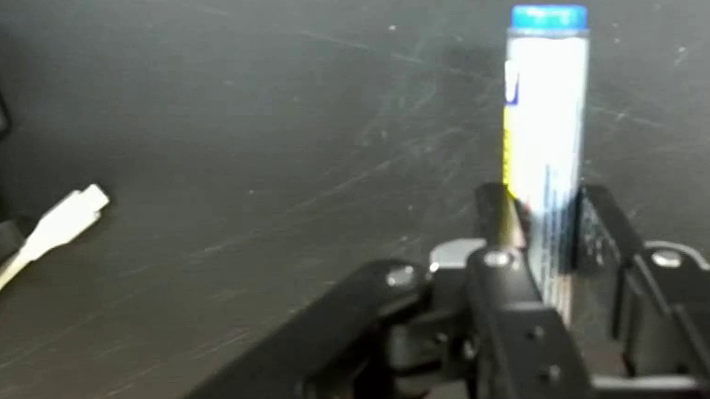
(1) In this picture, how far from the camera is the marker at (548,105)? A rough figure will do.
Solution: 15 cm
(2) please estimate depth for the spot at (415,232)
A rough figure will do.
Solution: 24 cm
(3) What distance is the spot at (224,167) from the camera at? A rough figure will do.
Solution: 23 cm
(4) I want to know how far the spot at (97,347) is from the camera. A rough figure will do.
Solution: 27 cm
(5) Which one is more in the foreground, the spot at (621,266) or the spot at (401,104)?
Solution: The spot at (621,266)
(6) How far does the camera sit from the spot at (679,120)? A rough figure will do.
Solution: 21 cm
